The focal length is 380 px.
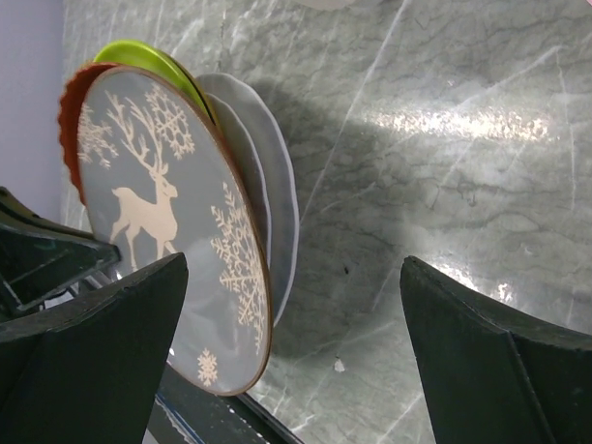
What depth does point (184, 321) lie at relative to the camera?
27.2 cm

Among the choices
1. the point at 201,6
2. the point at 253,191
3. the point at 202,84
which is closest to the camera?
the point at 253,191

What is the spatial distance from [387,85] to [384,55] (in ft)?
0.057

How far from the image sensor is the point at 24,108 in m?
0.669

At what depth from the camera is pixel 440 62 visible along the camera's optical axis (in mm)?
190

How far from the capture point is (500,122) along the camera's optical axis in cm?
17.2

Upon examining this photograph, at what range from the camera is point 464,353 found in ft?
0.287

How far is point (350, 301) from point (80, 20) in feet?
2.055

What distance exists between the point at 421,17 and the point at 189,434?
415 mm

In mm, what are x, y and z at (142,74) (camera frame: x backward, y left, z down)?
(-210, 85, -82)

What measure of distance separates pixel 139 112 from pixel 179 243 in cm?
8.8

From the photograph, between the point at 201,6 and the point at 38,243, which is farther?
the point at 201,6

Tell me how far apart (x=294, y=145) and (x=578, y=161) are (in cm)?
16.8

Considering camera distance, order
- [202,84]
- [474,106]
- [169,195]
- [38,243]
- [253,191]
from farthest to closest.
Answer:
1. [38,243]
2. [202,84]
3. [169,195]
4. [253,191]
5. [474,106]

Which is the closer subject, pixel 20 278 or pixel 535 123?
pixel 535 123

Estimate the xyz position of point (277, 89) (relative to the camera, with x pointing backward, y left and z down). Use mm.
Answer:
(-278, 14, -97)

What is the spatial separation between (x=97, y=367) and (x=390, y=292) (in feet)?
0.541

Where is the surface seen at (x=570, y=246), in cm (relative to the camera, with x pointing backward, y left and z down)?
(-15.5, -11.5, 1.0)

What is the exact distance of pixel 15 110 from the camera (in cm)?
66.1

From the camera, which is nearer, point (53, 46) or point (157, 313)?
point (157, 313)

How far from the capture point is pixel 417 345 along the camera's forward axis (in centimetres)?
12.5

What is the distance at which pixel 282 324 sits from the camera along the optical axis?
287 mm

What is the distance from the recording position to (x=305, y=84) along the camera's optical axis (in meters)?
0.258
